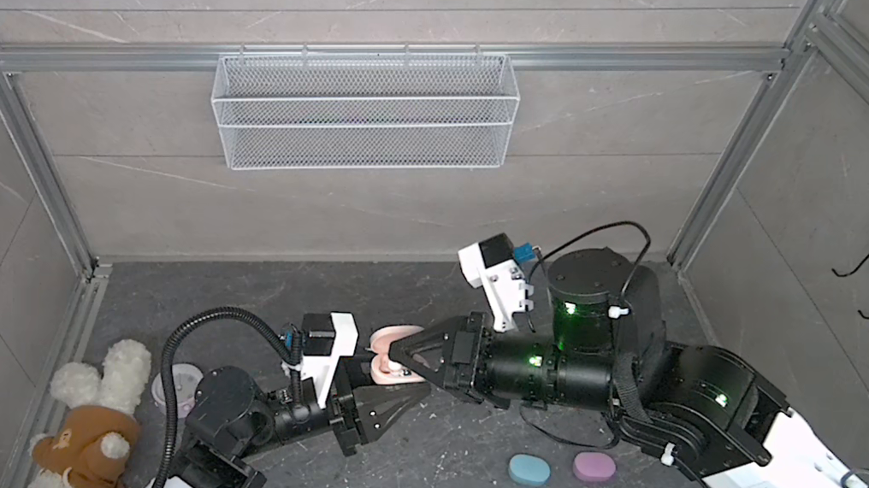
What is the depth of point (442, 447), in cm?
97.2
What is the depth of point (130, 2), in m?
0.887
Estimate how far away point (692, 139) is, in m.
1.063
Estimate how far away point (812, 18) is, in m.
0.887
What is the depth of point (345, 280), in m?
1.201
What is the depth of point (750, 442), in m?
0.401
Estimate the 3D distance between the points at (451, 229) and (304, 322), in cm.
69.9
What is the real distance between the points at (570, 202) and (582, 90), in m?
0.229
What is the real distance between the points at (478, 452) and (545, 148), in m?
0.528
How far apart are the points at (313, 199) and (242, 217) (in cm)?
14.4
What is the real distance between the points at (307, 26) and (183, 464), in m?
0.657
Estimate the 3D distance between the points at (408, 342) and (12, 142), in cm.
82.3
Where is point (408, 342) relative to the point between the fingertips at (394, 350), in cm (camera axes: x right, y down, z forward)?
1.1, -0.9, -1.7
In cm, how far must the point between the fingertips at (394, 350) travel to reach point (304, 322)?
8.8
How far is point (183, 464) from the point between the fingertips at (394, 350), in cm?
23.0
